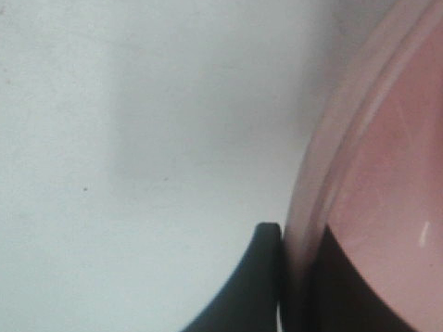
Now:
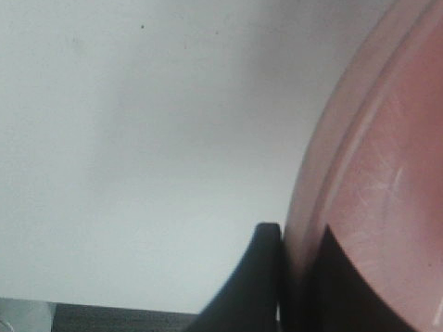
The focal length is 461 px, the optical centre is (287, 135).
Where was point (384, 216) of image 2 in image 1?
moved
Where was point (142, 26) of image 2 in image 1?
[85, 199]
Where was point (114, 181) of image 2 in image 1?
out of view
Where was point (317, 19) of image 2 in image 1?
[274, 152]
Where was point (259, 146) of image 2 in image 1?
hidden
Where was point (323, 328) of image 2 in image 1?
on the gripper
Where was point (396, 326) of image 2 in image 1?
on the gripper
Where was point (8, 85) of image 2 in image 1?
out of view
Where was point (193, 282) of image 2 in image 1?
out of view
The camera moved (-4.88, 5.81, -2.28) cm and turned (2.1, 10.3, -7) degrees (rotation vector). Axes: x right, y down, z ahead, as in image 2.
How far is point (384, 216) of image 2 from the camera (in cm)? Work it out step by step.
Same point in image 1: it moved, so can't triangulate
Depth by eye ~ 11.8 cm
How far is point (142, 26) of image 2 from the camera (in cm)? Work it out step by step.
Same point in image 1: (85, 199)
Lens distortion: small
Corrected for the turn = (85, 199) rotated by (-2.1, -10.3, 7) degrees = (-33, 191)
Shift in x = -33 - 142 = -175 px
Pixels from centre = -33 - 287 = -320 px
Depth = (focal length * move right - pixels from centre * move ahead) / shift = (461 * (-4.88) - (-320) * (-2.28)) / (-175) = (-2249.68 - 729.6) / (-175) = -2979.28 / (-175) = 17.0 cm
